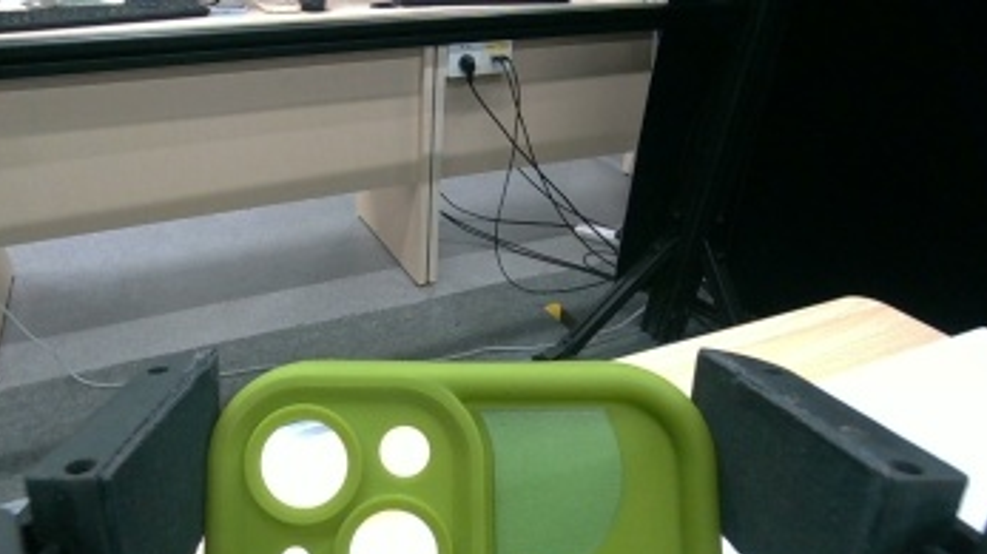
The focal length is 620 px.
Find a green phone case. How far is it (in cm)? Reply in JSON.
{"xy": [459, 529], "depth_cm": 8.5}
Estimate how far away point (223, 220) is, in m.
2.215
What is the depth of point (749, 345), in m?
0.531
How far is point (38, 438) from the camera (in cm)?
133.4
